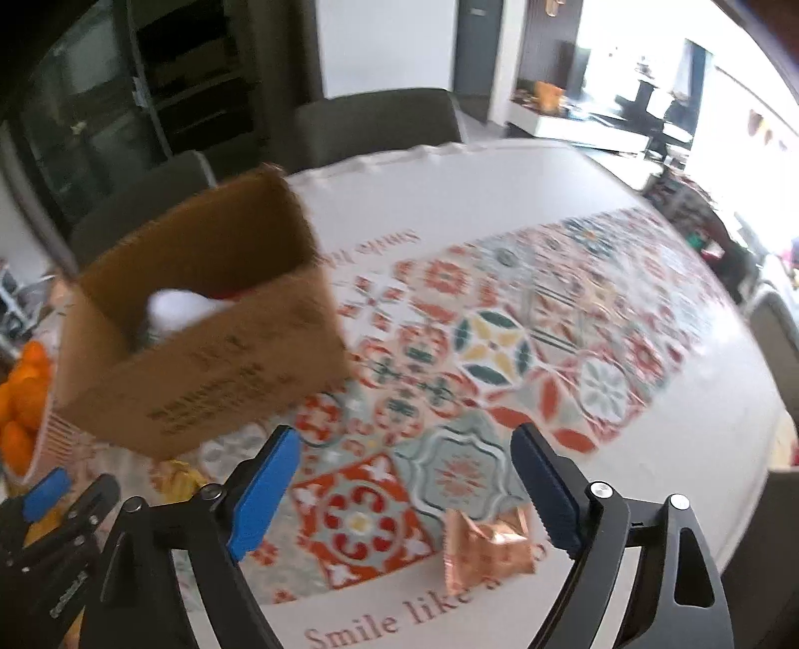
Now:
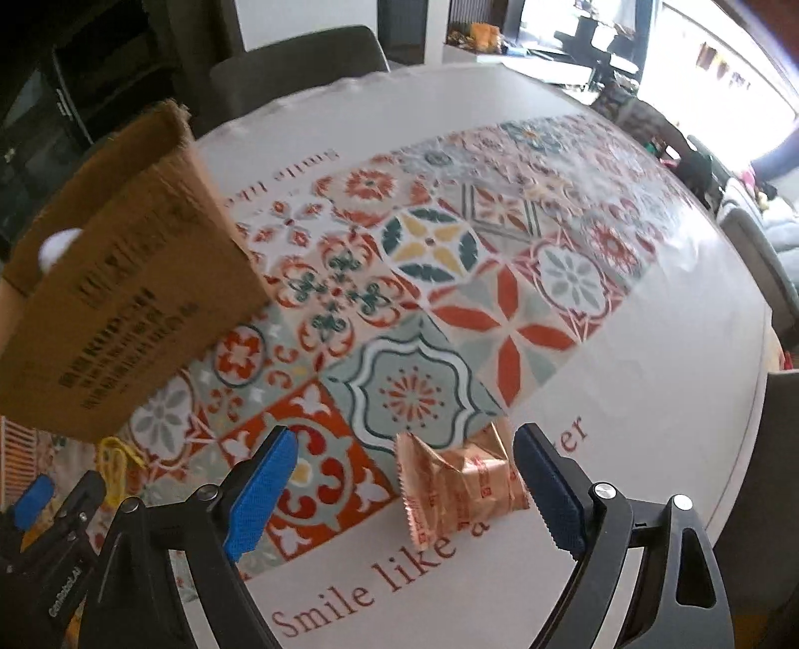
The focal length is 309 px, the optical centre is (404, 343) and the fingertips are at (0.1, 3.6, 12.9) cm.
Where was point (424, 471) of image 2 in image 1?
[463, 538]
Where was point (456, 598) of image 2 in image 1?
[466, 635]
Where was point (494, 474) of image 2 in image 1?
[515, 546]
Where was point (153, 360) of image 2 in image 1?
[239, 410]
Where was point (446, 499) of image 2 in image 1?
[475, 560]
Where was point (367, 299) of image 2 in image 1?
[435, 391]
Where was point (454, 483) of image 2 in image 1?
[484, 549]
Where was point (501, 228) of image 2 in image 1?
[552, 337]
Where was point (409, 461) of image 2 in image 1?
[454, 529]
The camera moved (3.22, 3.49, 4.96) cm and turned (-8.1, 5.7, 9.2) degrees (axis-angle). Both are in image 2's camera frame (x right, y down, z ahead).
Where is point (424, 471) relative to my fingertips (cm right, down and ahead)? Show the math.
Match in image 1: (463, 538)
Lens distortion: too large to triangulate
Depth ≈ 15.6 cm
Right of the camera ≈ 1.1 cm
Down from the camera ≈ 6.9 cm
Offset = (right, down, depth) − fingertips = (1.1, 6.9, 15.6) − (0.1, 3.6, 12.9) = (1.0, 3.3, 2.7) cm
Is that point where the fingertips would close? no
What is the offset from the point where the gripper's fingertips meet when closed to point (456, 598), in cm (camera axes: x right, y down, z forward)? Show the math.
Match in image 1: (466, 635)
Lens distortion: too large to triangulate
Depth ≈ 15.1 cm
Right of the camera ≈ 3.5 cm
Down from the camera ≈ 17.0 cm
Offset = (right, down, depth) − fingertips = (3.5, 17.0, 15.1) − (0.1, 3.6, 12.9) = (3.4, 13.4, 2.2) cm
Is that point where the fingertips would close? no
